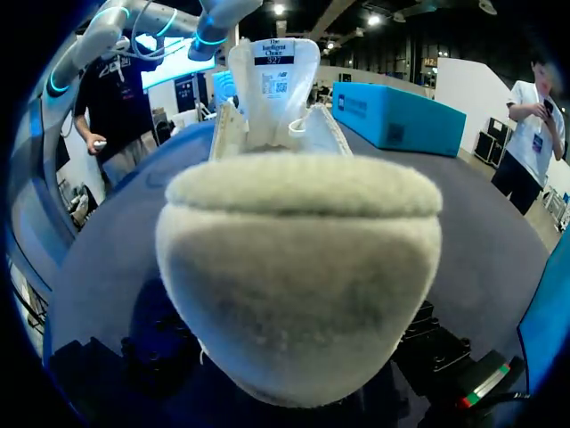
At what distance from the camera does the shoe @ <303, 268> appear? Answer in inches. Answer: 1.2 in.
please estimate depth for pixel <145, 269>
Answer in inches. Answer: 5.5 in.
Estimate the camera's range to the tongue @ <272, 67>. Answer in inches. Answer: 4.9 in.
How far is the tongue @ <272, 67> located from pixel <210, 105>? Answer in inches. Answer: 176.4 in.
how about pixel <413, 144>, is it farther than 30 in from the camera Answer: No.
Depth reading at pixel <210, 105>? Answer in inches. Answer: 131.7 in.
